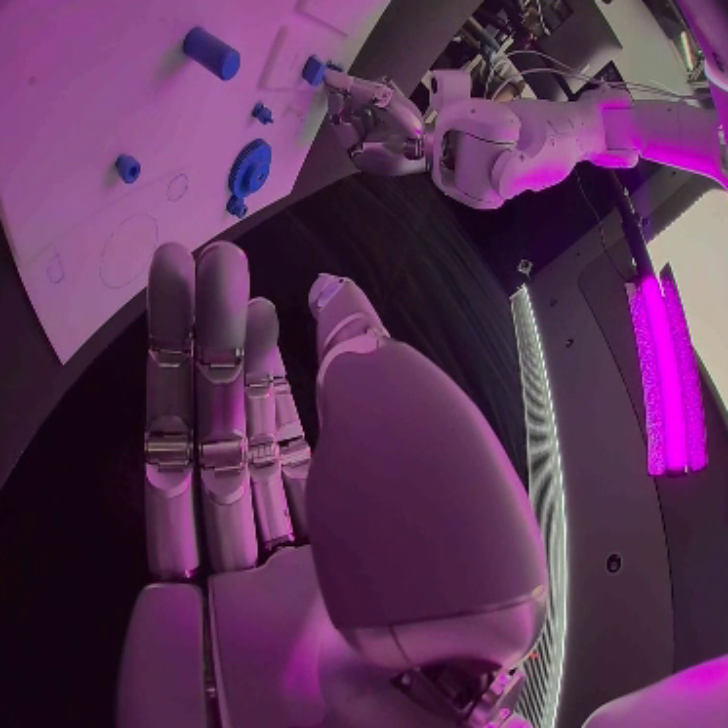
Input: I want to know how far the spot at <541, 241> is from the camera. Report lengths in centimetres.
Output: 255.8 centimetres
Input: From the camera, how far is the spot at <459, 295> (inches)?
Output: 68.8 inches
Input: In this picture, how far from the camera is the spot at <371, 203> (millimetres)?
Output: 1386 millimetres
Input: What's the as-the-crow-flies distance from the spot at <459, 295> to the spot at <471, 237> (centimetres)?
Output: 137.1 centimetres
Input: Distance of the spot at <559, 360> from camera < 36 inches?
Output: No
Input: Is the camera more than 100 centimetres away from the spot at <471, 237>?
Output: Yes
